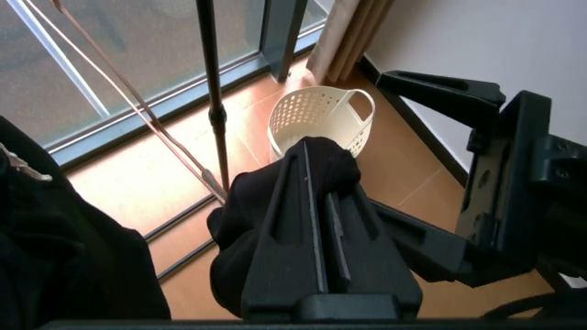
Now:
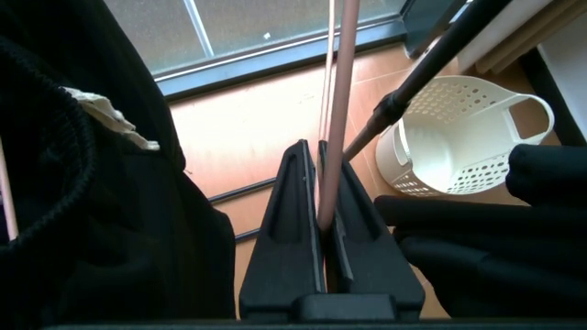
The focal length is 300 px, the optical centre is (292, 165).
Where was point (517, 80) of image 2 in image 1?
[364, 81]
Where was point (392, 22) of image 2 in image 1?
[255, 58]
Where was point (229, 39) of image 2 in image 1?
[115, 101]
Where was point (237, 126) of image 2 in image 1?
[143, 174]
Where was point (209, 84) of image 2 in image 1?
[106, 144]
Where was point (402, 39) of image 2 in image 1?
[268, 70]
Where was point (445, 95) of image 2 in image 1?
[305, 104]
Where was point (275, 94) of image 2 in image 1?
[172, 138]
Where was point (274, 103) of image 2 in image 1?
[173, 145]
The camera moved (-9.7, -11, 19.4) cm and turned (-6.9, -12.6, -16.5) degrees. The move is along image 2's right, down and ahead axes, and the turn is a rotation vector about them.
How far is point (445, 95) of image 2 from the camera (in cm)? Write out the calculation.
Same point in image 1: (305, 104)
Lens distortion: small
Without the rotation = (305, 104) rotated by (6.9, 12.6, 16.5) degrees = (397, 79)
Disparity in x = 397 − 445 = -48 px
Pixels from centre = 397 − 292 = 105 px
Depth = (focal length × move right − pixels from centre × move ahead) ÷ disparity = (300 × (-9.7) − 105 × 19.4) ÷ (-48) = (-2910 − 2037) ÷ (-48) = -4947 ÷ (-48) = 103.1 cm
